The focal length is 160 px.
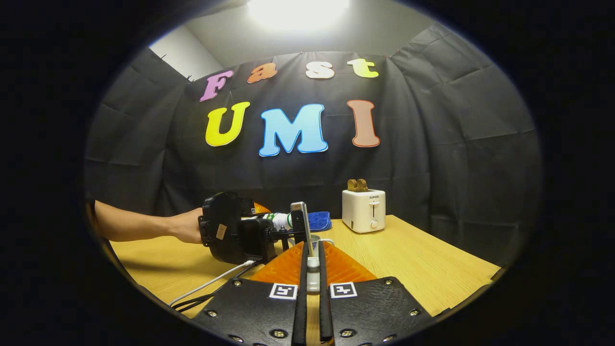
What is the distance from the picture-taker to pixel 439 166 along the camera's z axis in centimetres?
54.8

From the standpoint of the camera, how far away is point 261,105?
0.808 meters

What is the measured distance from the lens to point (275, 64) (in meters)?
0.858

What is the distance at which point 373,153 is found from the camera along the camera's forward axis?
29.33 inches

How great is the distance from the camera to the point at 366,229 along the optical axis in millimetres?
488

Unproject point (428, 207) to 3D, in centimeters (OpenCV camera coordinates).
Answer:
(60.8, 17.6, 58.2)

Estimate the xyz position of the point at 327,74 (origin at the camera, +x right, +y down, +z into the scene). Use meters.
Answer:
(0.131, -0.791, 0.808)

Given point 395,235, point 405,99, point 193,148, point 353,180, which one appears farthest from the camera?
point 193,148

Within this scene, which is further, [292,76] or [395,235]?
[292,76]

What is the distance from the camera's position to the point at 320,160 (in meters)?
0.759

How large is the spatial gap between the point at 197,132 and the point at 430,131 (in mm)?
1402

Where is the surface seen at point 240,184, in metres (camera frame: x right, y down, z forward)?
(-0.374, 0.045, 0.786)

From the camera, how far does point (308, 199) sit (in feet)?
2.510

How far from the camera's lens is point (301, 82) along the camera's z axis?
0.811 m

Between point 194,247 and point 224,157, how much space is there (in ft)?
1.982

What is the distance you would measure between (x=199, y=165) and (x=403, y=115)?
1.273 meters

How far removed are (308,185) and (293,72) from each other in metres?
0.889

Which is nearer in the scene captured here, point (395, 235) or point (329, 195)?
point (395, 235)

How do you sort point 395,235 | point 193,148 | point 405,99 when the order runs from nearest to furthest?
point 395,235 < point 405,99 < point 193,148

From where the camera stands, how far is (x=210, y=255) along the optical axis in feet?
1.001

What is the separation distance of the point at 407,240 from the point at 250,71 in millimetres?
1485

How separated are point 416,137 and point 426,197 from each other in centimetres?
36.7
